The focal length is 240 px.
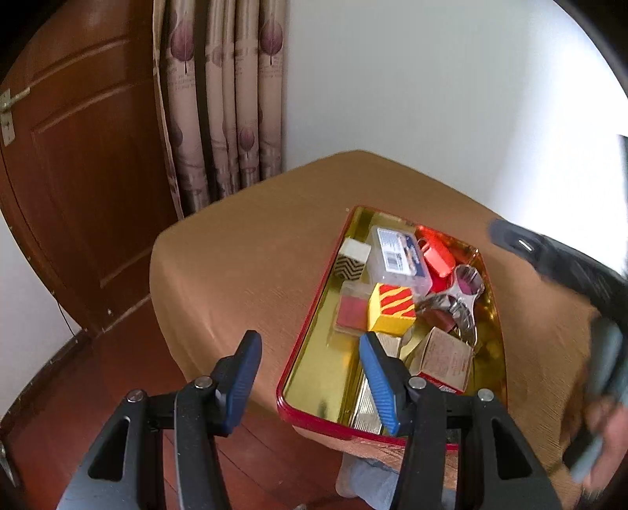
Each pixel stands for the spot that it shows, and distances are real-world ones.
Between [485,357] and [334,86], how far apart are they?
0.742 m

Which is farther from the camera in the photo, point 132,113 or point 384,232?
point 132,113

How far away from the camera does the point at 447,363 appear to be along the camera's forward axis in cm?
14.5

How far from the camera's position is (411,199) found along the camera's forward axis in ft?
1.400

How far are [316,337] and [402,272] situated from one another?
0.333ft

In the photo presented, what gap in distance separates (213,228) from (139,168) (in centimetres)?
58.9

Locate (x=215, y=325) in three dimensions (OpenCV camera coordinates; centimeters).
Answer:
(-9.5, 5.3, 22.1)

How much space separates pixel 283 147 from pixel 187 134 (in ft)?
1.259

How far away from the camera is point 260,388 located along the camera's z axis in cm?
19.3

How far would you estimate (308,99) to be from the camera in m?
0.636

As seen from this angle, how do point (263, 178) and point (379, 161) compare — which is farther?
point (263, 178)

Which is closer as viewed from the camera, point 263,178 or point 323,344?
point 323,344

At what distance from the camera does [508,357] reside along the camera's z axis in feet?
0.655

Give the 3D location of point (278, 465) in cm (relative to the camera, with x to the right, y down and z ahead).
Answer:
(-10.4, 59.5, 56.3)

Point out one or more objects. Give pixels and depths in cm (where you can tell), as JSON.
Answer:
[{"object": "chevron cube", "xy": [351, 261], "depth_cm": 23.3}, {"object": "cardboard box", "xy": [443, 363], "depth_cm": 14.5}, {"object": "red square box", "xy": [437, 255], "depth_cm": 24.8}, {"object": "brown table", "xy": [251, 270], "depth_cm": 26.4}, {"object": "wooden door", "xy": [78, 176]}, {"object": "clear plastic case", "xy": [398, 255]}]

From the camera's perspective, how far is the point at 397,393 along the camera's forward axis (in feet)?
0.230

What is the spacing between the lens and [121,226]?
64.3 cm

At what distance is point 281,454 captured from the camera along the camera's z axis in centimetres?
59.0
